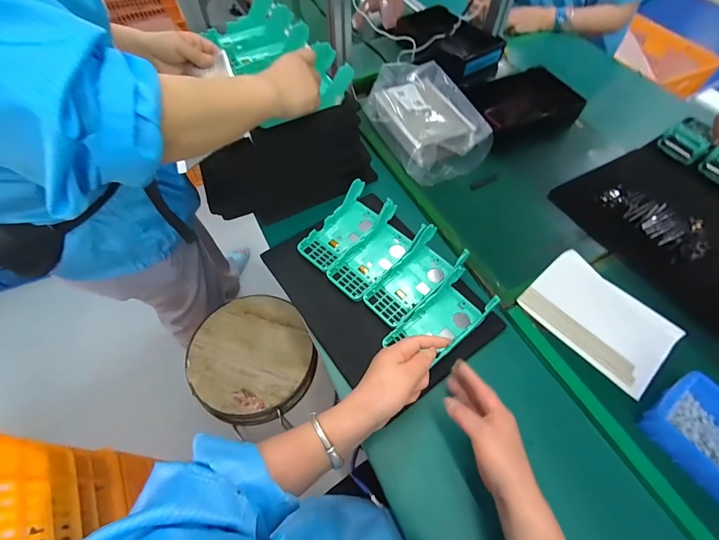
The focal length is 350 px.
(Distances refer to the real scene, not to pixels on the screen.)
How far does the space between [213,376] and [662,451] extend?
76.6 centimetres

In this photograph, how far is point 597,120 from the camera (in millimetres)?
1001

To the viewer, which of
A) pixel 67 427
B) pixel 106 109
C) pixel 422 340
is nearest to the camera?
pixel 106 109

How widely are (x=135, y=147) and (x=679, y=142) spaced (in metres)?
0.965

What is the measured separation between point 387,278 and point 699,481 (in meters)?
0.459

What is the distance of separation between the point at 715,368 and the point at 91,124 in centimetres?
82.0

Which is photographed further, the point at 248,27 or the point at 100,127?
the point at 248,27

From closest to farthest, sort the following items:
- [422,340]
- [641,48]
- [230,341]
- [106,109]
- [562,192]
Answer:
[106,109] < [422,340] < [562,192] < [230,341] < [641,48]

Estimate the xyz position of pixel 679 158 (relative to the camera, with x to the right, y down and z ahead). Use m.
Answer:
(0.668, -0.232, 0.731)

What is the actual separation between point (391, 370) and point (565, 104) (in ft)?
2.526

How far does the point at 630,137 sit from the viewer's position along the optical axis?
949 millimetres

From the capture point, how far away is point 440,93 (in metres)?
0.780

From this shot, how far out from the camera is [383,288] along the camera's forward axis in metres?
0.566

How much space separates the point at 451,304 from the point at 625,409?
0.862 feet

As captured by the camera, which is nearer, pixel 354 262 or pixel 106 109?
pixel 106 109

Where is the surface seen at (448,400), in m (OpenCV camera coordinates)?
(0.103, 0.151, 0.406)

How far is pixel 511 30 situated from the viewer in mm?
1052

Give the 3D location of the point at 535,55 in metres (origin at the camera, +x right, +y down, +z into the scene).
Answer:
(0.560, -0.683, 1.116)

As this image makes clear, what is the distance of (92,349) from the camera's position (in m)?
1.546

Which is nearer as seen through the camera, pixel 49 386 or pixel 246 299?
pixel 246 299

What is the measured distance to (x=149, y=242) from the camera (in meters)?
0.577

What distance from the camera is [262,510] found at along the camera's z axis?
0.313 metres

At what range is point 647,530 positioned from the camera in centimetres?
47.1
